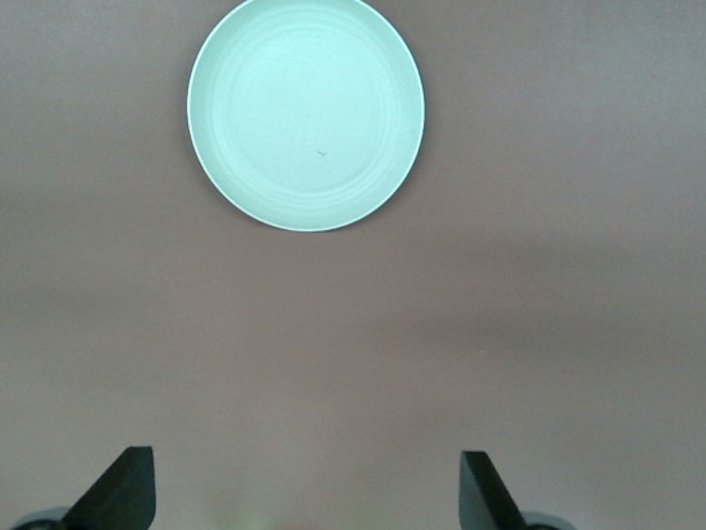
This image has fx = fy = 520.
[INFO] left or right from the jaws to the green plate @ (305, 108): Left
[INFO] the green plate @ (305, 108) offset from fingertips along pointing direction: 14.7 in
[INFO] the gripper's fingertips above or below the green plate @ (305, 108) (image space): Below
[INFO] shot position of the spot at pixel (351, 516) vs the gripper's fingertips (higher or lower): Lower
